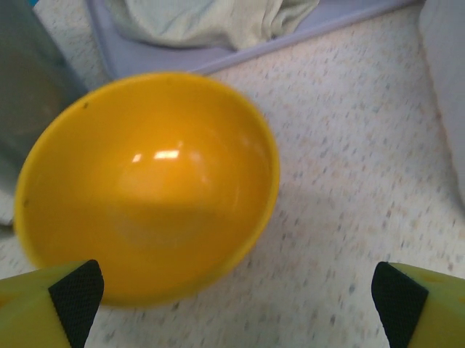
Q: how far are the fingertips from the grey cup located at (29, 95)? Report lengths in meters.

0.117 m.

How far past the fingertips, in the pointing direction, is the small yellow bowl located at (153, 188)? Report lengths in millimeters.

74 mm.

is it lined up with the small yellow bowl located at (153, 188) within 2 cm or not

No

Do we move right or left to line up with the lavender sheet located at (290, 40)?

Looks like right.

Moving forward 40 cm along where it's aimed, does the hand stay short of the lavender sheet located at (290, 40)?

No

